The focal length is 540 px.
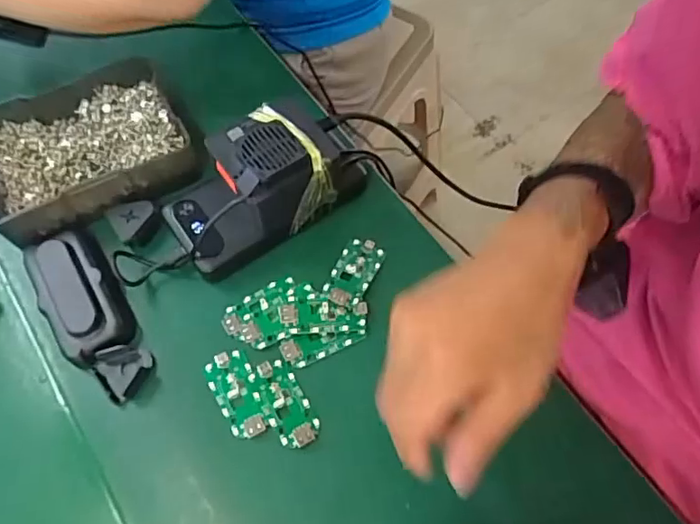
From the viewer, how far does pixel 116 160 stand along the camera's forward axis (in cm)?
46.0

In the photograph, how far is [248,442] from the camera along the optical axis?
1.211 ft

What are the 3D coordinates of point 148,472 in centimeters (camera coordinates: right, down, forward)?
(-13.5, 14.1, 36.2)

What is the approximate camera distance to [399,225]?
1.480 feet

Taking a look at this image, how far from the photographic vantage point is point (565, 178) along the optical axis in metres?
0.338

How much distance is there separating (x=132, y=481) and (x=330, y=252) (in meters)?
0.214

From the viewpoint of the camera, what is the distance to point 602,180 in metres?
0.339

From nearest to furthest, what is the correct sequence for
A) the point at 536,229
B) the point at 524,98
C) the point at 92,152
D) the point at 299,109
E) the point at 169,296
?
the point at 536,229
the point at 169,296
the point at 92,152
the point at 299,109
the point at 524,98

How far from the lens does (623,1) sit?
4.902 ft

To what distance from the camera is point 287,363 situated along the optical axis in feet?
1.289

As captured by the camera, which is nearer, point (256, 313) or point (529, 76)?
point (256, 313)

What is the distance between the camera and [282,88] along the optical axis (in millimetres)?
573

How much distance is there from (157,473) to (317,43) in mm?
501

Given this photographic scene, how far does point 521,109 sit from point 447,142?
0.701 feet

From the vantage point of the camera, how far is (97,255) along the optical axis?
0.421 meters

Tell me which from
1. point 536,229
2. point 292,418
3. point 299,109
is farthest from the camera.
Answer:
point 299,109

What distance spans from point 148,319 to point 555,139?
1.182 m

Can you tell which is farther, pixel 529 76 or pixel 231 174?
pixel 529 76

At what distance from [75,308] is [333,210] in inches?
8.09

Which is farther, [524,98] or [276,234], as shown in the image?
[524,98]

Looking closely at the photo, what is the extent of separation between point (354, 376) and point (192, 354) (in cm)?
12.0

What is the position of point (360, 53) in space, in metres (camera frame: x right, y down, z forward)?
(0.013, -0.254, 0.667)

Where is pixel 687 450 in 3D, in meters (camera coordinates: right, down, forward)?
(0.259, 0.145, 0.411)
